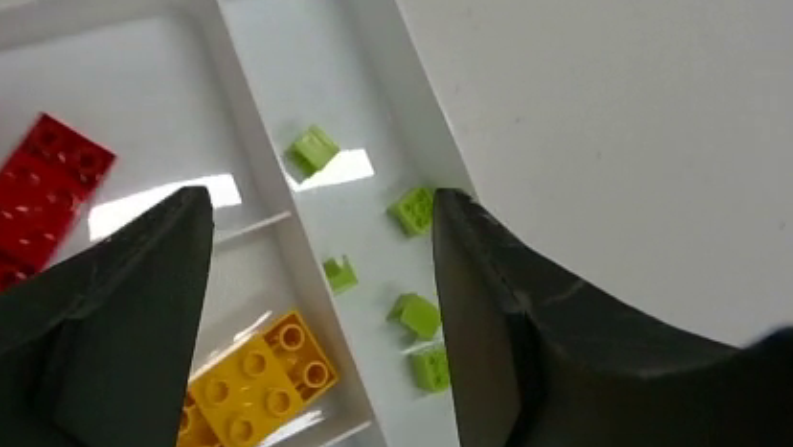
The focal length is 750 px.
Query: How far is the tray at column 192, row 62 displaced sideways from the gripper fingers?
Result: 6.3 cm left to line up with the tray.
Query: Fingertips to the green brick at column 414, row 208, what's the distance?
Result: roughly 17.3 cm
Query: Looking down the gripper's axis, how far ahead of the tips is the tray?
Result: About 13.4 cm, forward only.
